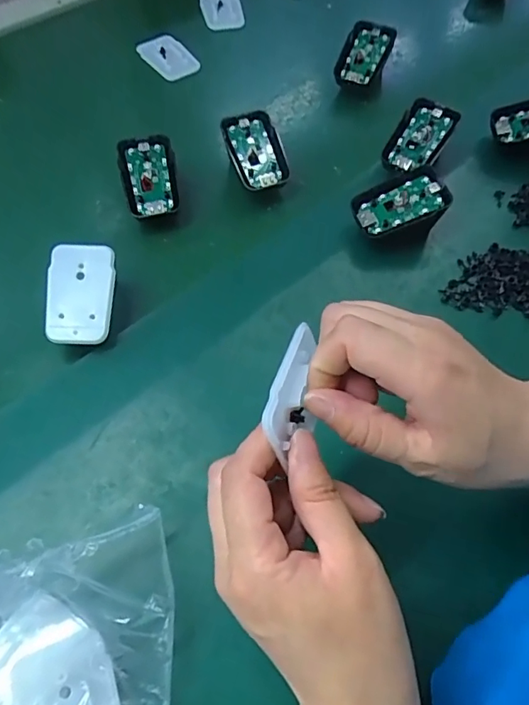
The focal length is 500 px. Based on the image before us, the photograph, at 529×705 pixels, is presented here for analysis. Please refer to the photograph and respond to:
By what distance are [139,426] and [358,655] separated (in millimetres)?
197

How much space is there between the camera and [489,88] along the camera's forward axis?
77.5 centimetres

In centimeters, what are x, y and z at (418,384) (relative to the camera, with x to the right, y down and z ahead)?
(6.1, 1.3, 19.7)

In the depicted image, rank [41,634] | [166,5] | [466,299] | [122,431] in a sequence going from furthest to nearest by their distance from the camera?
1. [166,5]
2. [466,299]
3. [122,431]
4. [41,634]

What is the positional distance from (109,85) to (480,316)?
1.820 feet

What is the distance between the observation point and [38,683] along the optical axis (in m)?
0.24

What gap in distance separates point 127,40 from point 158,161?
300mm

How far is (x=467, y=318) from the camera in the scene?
37.3cm

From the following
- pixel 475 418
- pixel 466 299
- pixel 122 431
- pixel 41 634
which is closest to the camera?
pixel 475 418

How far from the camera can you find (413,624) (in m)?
0.27

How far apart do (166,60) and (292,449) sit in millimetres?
469

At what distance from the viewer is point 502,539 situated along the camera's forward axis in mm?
277

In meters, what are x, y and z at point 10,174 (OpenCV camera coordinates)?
(-0.364, -0.254, 0.709)

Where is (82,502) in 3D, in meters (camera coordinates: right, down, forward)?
(-0.109, 0.090, 0.296)

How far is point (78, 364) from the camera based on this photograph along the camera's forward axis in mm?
343

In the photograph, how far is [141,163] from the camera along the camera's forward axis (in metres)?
0.40

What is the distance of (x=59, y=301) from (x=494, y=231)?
1.114 ft

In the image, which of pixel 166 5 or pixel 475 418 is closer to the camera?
pixel 475 418

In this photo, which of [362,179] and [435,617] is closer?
[435,617]

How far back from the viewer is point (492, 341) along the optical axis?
1.214ft

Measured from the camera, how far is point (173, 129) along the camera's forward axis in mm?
692

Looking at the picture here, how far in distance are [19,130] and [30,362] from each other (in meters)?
0.48
